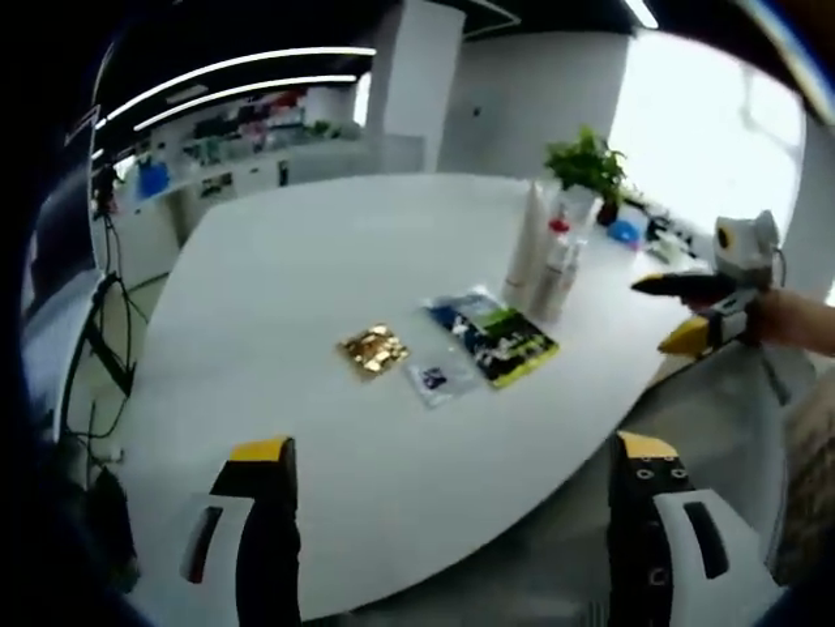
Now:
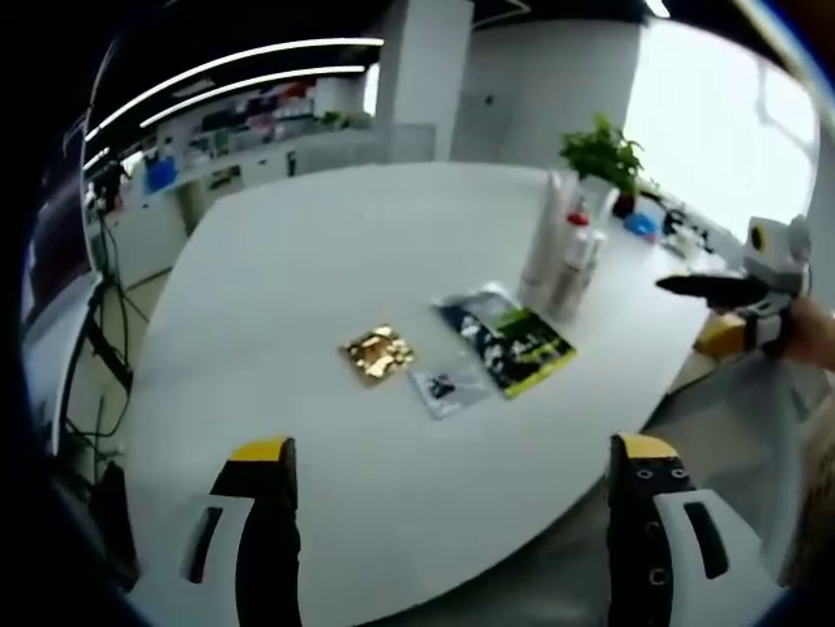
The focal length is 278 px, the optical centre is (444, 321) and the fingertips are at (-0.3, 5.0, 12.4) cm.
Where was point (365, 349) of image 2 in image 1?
[363, 346]
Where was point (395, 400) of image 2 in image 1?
[391, 392]
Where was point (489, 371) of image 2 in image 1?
[479, 365]
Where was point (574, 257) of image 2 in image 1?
[556, 260]
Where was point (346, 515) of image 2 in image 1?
[344, 500]
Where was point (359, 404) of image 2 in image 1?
[356, 397]
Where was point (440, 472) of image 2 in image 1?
[434, 456]
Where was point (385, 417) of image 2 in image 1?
[382, 407]
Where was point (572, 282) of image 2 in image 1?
[554, 284]
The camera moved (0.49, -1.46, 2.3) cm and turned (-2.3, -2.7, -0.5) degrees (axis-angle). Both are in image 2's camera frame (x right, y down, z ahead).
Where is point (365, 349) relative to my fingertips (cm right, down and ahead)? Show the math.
In image 1: (363, 346)
Lens distortion: small
Without the rotation = (363, 346) rotated by (2.3, 2.7, 0.5) degrees = (377, 334)
Disparity in y = 334 − 349 = -15 px
Pixels from centre = 334 − 321 = 13 px
Depth = (focal length × move down − pixels from centre × move ahead) ÷ disparity = (278 × (-1.46) − 13 × 2.3) ÷ (-15) = (-405.88 − 29.9) ÷ (-15) = -435.78 ÷ (-15) = 29.1 cm
Right of the camera ≈ -8.6 cm
Down from the camera ≈ 3.0 cm
Offset = (right, down, depth) − fingertips = (-8.6, 3.0, 29.1) − (-0.3, 5.0, 12.4) = (-8.3, -2.0, 16.7) cm
Between the fingers? no
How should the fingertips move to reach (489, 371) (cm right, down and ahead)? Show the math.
In image 1: (479, 365)
Lens distortion: small
Without the rotation = (479, 365) rotated by (2.3, 2.7, 0.5) degrees = (492, 354)
Disparity in y = 354 − 371 = -17 px
Pixels from centre = 354 − 321 = 33 px
Depth = (focal length × move down − pixels from centre × move ahead) ÷ disparity = (278 × (-1.46) − 33 × 2.3) ÷ (-17) = (-405.88 − 75.9) ÷ (-17) = -481.78 ÷ (-17) = 28.3 cm
Right of the camera = (x − centre x) × depth ÷ focal length = (489 − 444) × 28.3 ÷ 278 = 4.6 cm
Down from the camera = (y − centre y) × depth ÷ focal length = (371 − 321) × 28.3 ÷ 278 = 5.1 cm
Offset = (right, down, depth) − fingertips = (4.6, 5.1, 28.3) − (-0.3, 5.0, 12.4) = (4.9, 0.1, 15.9) cm
Between the fingers? no
